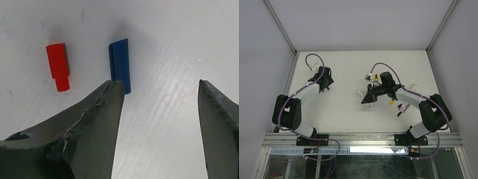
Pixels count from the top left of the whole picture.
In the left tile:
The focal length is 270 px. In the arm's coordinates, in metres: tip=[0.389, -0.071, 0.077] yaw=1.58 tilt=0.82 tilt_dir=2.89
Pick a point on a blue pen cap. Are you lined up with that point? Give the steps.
Blue pen cap: pixel (120, 64)
Where the gripper would land if lowered vertically: (138, 70)
Offset right in the picture ≈ -0.015 m
Offset up in the picture ≈ 0.006 m
Picture right, in the arm's axes = (cos(yaw), sin(yaw)) = (cos(1.58), sin(1.58)) = (-0.009, 1.000)
Picture up, in the arm's axes = (-sin(yaw), cos(yaw)) = (-1.000, -0.009)
Move = offset right · picture right + offset up · picture up = -0.015 · (-0.009, 1.000) + 0.006 · (-1.000, -0.009) = (-0.006, -0.015) m
New position = tip + move = (0.389, -0.071) + (-0.006, -0.015) = (0.383, -0.086) m
Length of the move = √((-0.006)² + (-0.015)²) = 0.016 m
Lined up (within 0.02 m)? 0.016 < 0.02, so yes
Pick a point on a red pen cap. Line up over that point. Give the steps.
Red pen cap: pixel (57, 66)
Where the gripper would land if lowered vertically: (138, 70)
Offset right in the picture ≈ -0.058 m
Offset up in the picture ≈ 0.007 m
Picture right, in the arm's axes = (cos(yaw), sin(yaw)) = (cos(1.58), sin(1.58)) = (-0.009, 1.000)
Picture up, in the arm's axes = (-sin(yaw), cos(yaw)) = (-1.000, -0.009)
Move = offset right · picture right + offset up · picture up = -0.058 · (-0.009, 1.000) + 0.007 · (-1.000, -0.009) = (-0.006, -0.058) m
New position = tip + move = (0.389, -0.071) + (-0.006, -0.058) = (0.383, -0.129) m
Length of the move = √((-0.006)² + (-0.058)²) = 0.058 m
Lined up already (within 0.02 m)? 0.058 ≥ 0.02, so no
